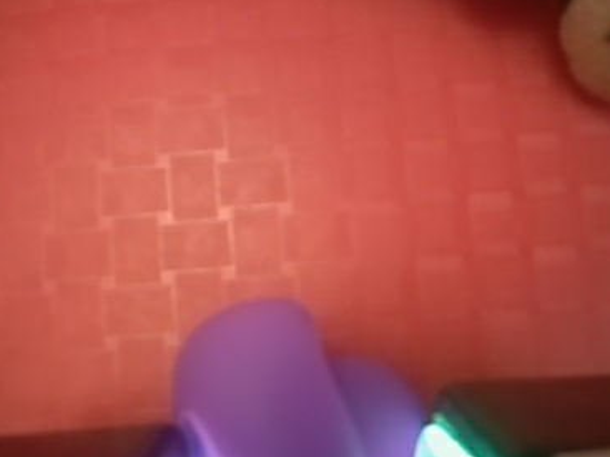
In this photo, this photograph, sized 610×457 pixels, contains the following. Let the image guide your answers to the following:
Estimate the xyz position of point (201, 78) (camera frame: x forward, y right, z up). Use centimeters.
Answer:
(8.1, -1.5, 2.2)

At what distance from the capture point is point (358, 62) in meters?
0.082

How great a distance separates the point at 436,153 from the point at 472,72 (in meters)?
0.014

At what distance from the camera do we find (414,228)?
0.250ft

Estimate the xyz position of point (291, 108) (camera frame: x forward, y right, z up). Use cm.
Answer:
(8.0, -0.2, 1.7)

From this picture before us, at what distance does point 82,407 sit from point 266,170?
0.041 metres

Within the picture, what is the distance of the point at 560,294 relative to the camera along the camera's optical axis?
7.4 cm

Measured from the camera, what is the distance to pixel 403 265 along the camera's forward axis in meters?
0.075

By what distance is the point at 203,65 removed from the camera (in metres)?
0.082

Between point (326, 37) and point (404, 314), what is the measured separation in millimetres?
42

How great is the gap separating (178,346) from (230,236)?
0.054 ft

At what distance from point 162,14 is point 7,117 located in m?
0.027

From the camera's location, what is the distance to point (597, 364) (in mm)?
72

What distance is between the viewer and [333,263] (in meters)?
0.075

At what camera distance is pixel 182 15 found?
0.083 metres

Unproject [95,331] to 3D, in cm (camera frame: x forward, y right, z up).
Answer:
(7.3, -2.8, -1.4)

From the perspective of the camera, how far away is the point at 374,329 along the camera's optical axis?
7.3cm

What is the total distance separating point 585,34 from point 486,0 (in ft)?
0.061
